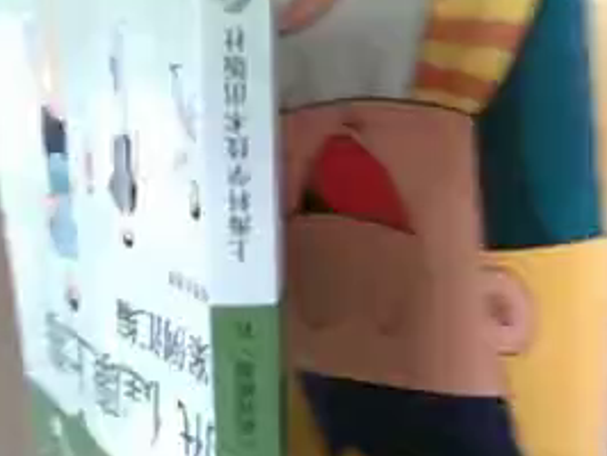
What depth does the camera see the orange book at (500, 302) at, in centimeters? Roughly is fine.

Depth: 18 cm.

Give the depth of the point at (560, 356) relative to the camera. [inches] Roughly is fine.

The depth is 7 in.

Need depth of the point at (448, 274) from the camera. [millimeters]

It's 184 mm away.

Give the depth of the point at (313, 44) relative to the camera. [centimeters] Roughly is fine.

Approximately 19 cm.

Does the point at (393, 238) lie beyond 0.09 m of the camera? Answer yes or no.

yes

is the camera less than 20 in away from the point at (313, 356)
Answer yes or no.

yes

